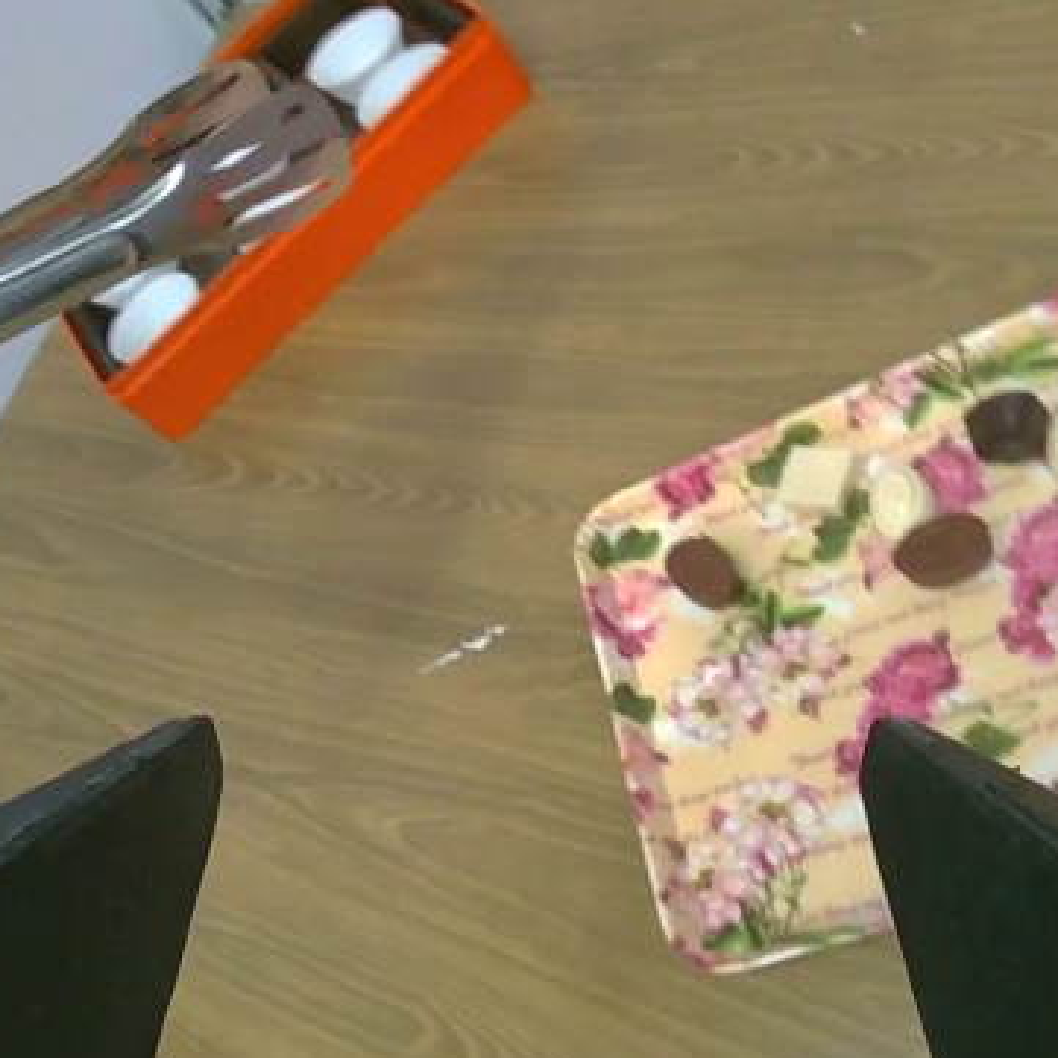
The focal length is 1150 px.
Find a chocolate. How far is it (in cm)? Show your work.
Location: (942, 549)
Opposite edges: (902, 572), (989, 529)
Apparent size = sqrt((989 - 902)^2 + (572 - 529)^2) = 97 px
Actual size ≈ 3.6 cm
Distance = focal length * actual size / apparent size = 1150 * 3.6 / 97 = 42.7 cm
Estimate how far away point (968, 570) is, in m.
0.436
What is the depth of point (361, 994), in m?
0.495
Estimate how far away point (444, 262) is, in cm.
67.0
